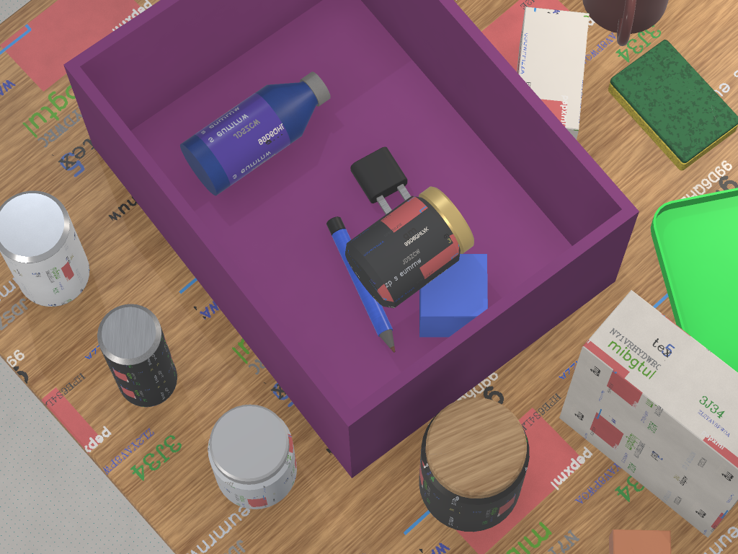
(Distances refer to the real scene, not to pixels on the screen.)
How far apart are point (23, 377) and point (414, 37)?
0.47 m

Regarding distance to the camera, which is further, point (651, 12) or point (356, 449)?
point (651, 12)

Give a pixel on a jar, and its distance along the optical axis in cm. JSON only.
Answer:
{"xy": [473, 464], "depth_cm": 150.5}

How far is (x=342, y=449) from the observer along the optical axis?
1.57 m

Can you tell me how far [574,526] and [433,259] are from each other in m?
0.27

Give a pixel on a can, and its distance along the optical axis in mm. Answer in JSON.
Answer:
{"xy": [138, 355], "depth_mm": 1533}

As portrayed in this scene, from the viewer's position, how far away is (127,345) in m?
1.54

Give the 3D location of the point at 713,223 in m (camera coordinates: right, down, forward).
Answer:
(0.316, -0.049, 1.710)

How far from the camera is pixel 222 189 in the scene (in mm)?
1695

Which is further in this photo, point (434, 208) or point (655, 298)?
point (655, 298)

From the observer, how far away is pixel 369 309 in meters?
1.67

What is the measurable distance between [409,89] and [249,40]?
158mm

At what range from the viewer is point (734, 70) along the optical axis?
1.76 meters

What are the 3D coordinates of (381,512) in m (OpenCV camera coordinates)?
(0.011, 0.205, 1.623)

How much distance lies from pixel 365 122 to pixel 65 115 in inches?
11.10

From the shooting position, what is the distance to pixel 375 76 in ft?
5.78

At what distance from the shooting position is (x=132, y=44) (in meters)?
1.61

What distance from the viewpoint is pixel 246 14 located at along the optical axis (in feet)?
5.61

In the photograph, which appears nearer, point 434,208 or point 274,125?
point 434,208
